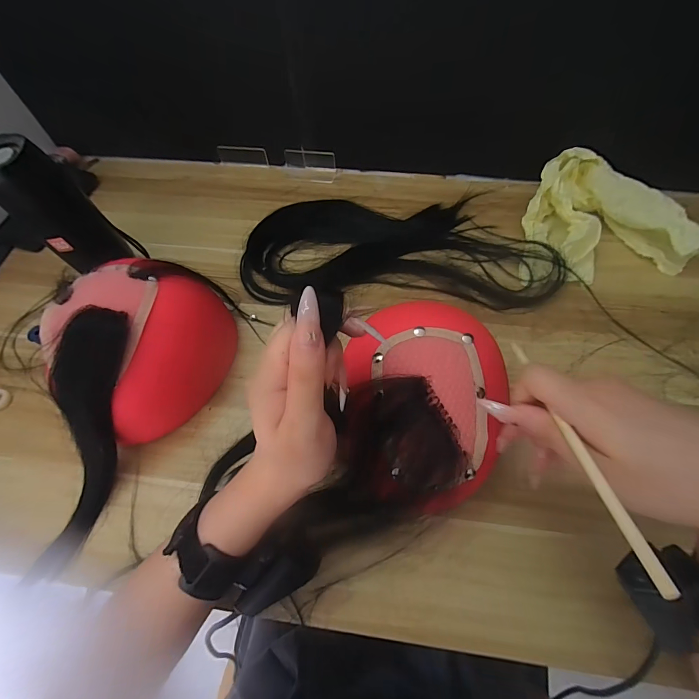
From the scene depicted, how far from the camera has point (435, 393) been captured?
0.276 m

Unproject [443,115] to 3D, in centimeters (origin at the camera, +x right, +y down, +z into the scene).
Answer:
(17.4, -43.1, 66.1)

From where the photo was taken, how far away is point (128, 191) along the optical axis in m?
0.571

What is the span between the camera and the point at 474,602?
1.042 ft

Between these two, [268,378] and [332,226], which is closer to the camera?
[268,378]

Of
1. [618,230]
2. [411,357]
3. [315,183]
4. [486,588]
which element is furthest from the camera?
[315,183]

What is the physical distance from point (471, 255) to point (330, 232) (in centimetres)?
20.0

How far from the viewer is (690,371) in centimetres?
40.2

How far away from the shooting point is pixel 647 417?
18.8cm

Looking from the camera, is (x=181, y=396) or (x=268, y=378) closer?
(x=268, y=378)

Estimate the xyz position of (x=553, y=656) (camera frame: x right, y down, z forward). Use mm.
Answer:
(170, 256, 299)

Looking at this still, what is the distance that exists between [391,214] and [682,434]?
43.7 cm

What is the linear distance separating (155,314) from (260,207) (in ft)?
1.005

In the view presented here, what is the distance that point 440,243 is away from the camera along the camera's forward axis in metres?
0.504

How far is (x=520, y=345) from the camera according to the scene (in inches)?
16.74

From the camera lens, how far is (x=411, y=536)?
0.986ft

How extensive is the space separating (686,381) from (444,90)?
0.574m

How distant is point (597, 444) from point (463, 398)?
0.313 feet

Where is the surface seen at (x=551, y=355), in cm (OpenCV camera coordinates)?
(23.3, 0.7, 41.3)

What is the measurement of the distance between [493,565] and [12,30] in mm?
1016

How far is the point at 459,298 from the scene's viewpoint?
453 mm

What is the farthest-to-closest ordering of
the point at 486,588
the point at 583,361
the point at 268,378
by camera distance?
the point at 583,361, the point at 486,588, the point at 268,378
